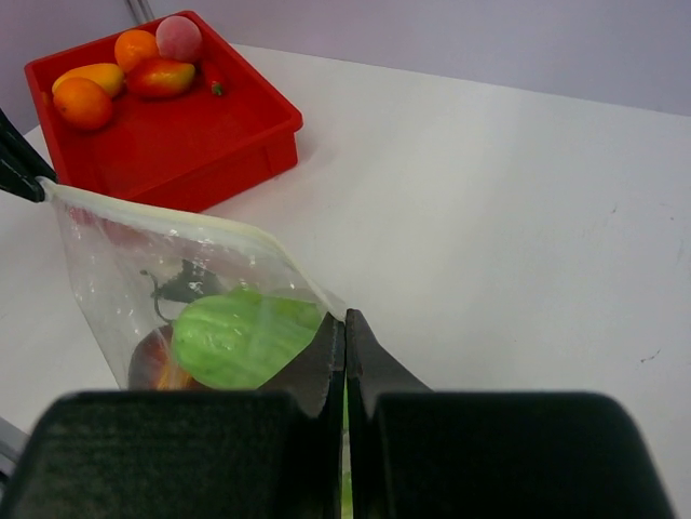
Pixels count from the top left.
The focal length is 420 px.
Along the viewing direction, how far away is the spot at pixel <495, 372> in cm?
39.1 centimetres
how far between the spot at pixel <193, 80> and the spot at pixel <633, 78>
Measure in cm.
67.4 centimetres
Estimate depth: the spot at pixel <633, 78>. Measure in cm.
56.9 centimetres
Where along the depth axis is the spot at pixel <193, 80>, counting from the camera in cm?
72.0 centimetres
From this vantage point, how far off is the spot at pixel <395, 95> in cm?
66.7 centimetres
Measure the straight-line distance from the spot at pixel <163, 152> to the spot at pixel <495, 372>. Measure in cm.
54.2 centimetres
